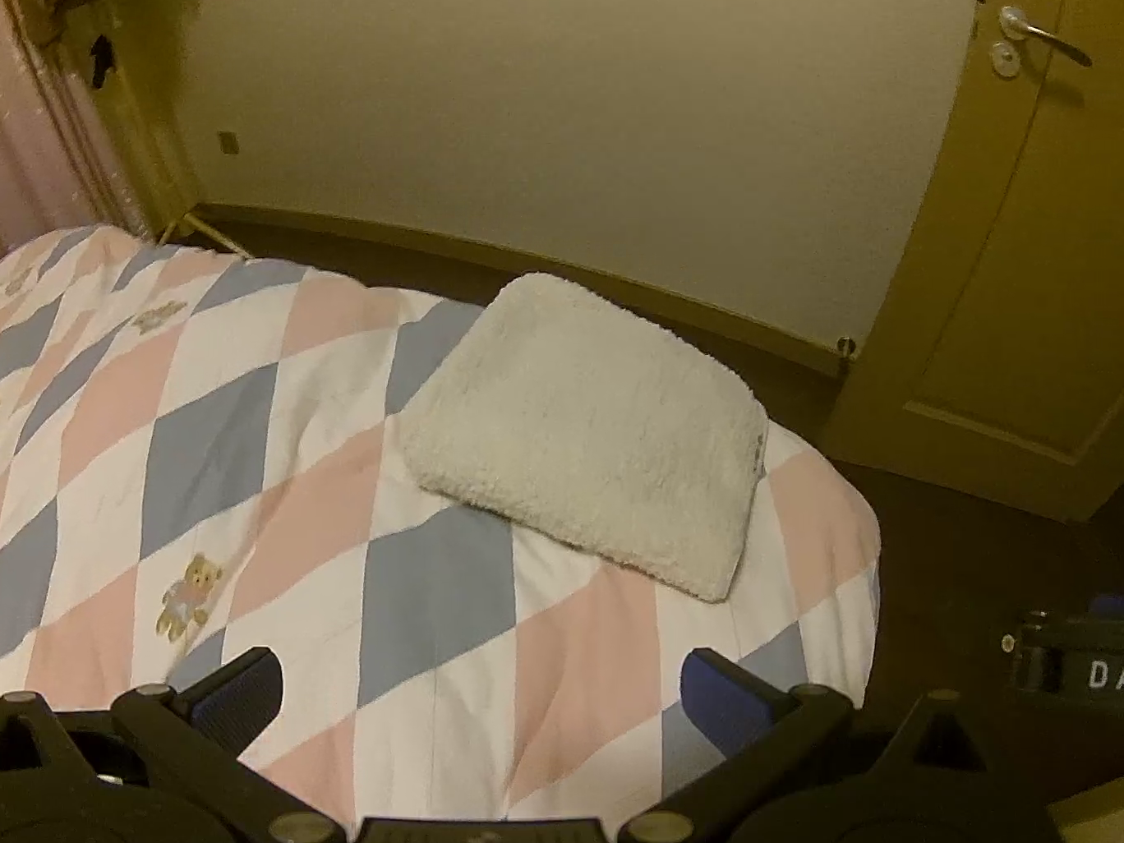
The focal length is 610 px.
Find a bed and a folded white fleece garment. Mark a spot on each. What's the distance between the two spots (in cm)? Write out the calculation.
Bed: pixel (182, 440), depth ≈ 53.8 cm
Folded white fleece garment: pixel (590, 429), depth ≈ 47.3 cm
Difference across the image ≈ 37.4 cm
Depth difference = 53.8 − 47.3 = 6.5 cm
Total distance = √(difference across the image² + depth difference²) = √(37.4² + 6.5²) = 38.0 cm
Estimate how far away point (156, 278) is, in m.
0.717
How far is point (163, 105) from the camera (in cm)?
152.3
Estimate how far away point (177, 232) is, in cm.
171.0
